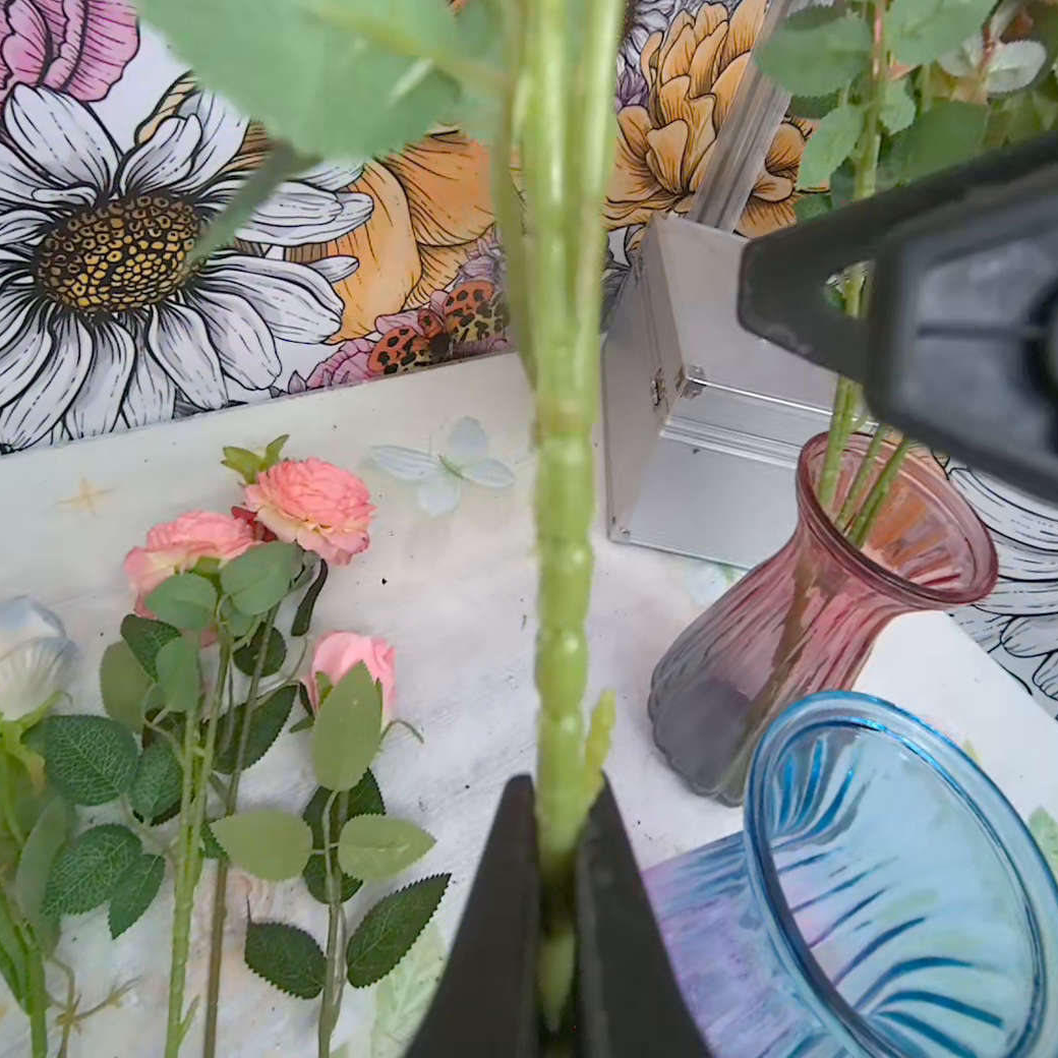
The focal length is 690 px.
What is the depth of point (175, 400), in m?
0.545
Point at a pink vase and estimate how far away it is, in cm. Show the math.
Pixel: (777, 644)
Opposite edges: (652, 725), (945, 477)
Size in the image = sqrt((945 - 652)**2 + (725 - 477)**2) = 384 px
Physical size ~ 22.5 cm
Distance from the camera = focal length * physical size / size in the image = 690 * 22.5 / 384 = 40.4 cm
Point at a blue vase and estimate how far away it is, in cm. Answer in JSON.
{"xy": [865, 928], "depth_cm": 23.5}
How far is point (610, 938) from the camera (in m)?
0.066
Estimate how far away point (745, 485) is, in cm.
51.8
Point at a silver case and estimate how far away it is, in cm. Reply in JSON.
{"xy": [716, 407], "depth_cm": 47.6}
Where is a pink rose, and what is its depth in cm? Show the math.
Pixel: (309, 501)
Opposite edges: (258, 475), (367, 532)
Size in the image = sqrt((367 - 258)**2 + (532 - 475)**2) = 123 px
Physical size ~ 7.4 cm
Distance from the camera = focal length * physical size / size in the image = 690 * 7.4 / 123 = 41.5 cm
